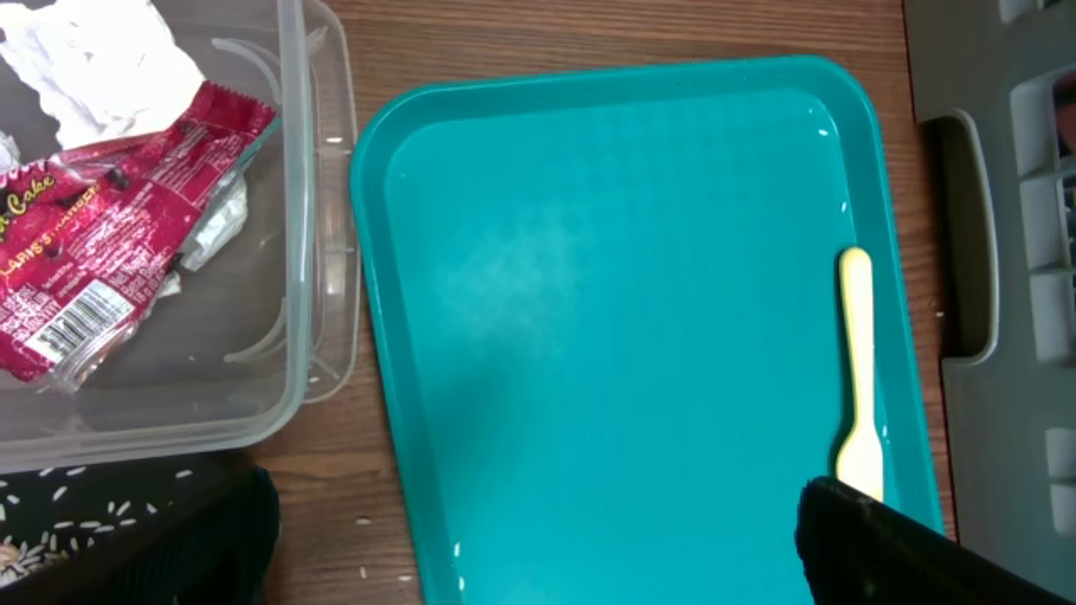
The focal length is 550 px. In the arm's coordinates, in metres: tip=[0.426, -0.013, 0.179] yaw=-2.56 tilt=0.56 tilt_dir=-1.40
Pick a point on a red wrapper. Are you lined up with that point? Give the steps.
Red wrapper: pixel (101, 236)
Where the gripper would land: (447, 387)
Gap right in the image ≈ -0.133 m
Gap up in the image ≈ 0.061 m
Image right, in the arm's axes = (cos(yaw), sin(yaw)) = (cos(-2.56), sin(-2.56)) = (-0.836, -0.549)
Image up, in the arm's axes = (-sin(yaw), cos(yaw)) = (0.549, -0.836)
Move = gap right × image right + gap up × image up = -0.133 × (-0.836, -0.549) + 0.061 × (0.549, -0.836) = (0.145, 0.022) m
Target = tip + move = (0.426, -0.013) + (0.145, 0.022) = (0.571, 0.009) m
Length of the move = √(0.145² + 0.022²) = 0.147 m
Lined up (within 0.02 m)? 0.147 ≥ 0.02, so no
